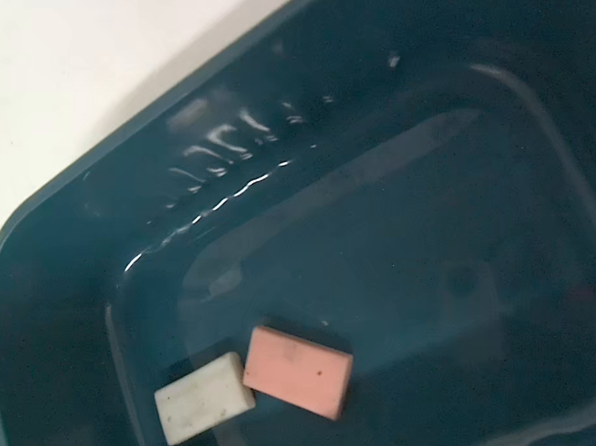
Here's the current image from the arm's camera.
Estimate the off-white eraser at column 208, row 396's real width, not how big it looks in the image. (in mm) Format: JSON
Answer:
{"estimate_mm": 25}
